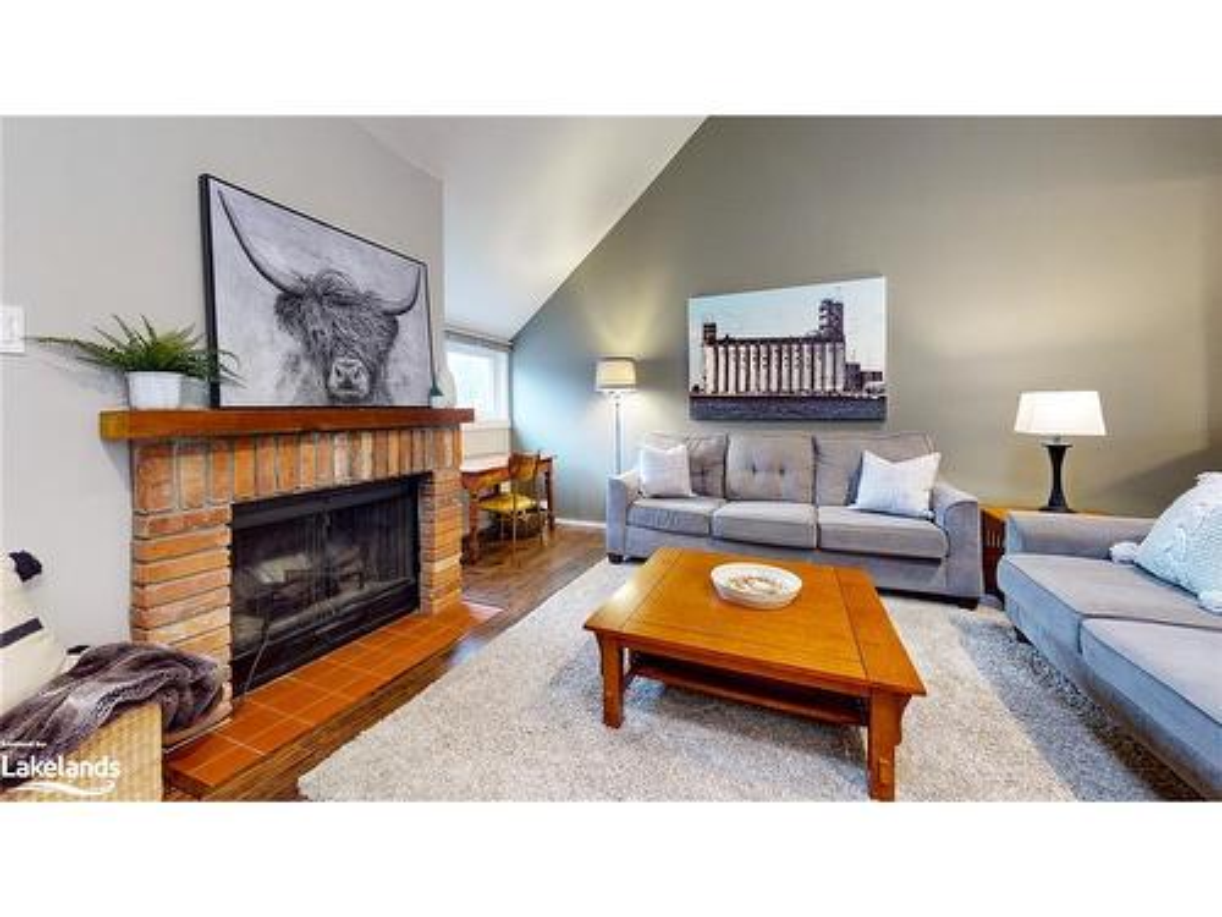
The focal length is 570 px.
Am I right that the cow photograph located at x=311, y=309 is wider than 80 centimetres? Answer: yep
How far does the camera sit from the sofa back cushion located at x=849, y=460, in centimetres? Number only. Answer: 323.7
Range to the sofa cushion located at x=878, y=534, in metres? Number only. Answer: 2.688
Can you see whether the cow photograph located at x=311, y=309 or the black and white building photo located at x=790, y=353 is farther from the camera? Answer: black and white building photo
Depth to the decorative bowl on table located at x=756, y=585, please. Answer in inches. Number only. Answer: 75.4
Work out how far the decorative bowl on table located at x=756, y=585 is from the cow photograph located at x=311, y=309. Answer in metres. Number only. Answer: 1.912
